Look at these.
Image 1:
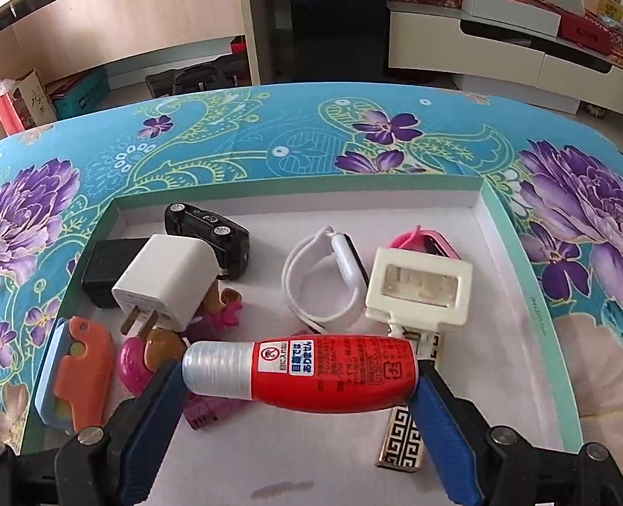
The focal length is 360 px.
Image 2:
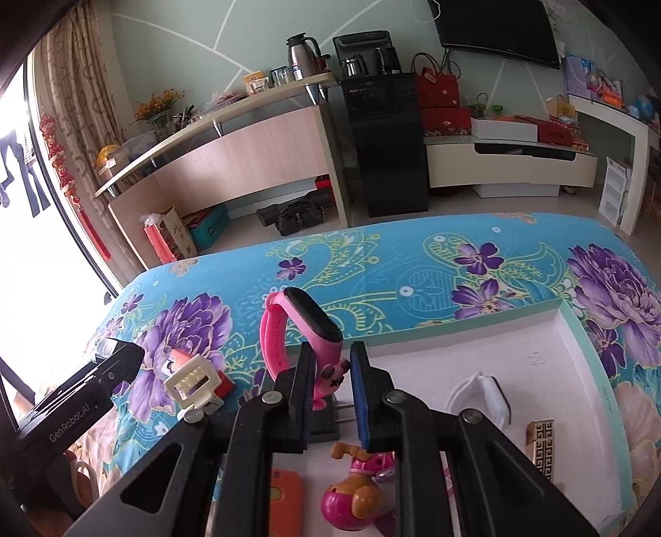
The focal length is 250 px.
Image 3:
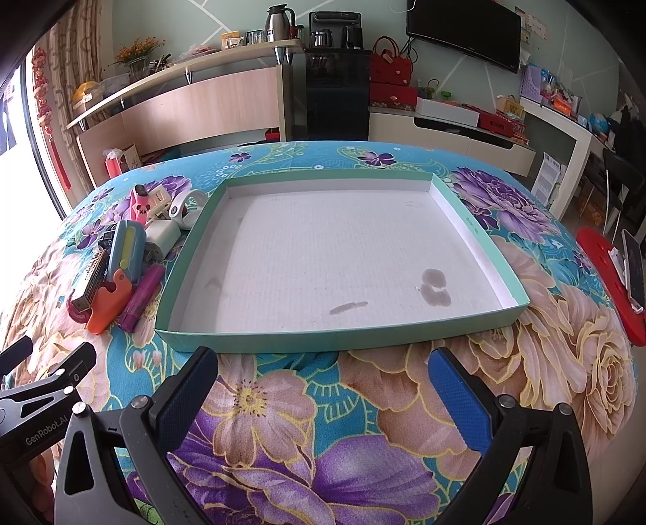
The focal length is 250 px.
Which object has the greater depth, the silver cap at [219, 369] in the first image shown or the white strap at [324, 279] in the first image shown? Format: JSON {"result": "white strap"}
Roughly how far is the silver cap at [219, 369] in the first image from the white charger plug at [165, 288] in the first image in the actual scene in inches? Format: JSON {"result_in": 2.7}
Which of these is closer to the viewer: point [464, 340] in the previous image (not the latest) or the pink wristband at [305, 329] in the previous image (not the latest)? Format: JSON {"result": "pink wristband at [305, 329] in the previous image (not the latest)"}
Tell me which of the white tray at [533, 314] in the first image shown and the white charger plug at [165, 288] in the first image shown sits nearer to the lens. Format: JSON {"result": "white charger plug"}
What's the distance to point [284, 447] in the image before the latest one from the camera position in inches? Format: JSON {"result_in": 2.5}
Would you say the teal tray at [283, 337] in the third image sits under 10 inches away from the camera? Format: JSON {"result": true}
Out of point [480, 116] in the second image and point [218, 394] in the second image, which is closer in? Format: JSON {"result": "point [218, 394] in the second image"}
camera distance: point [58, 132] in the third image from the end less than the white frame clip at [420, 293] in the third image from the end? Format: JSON {"result": false}
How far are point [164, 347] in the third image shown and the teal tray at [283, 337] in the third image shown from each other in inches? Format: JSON {"result_in": 4.2}
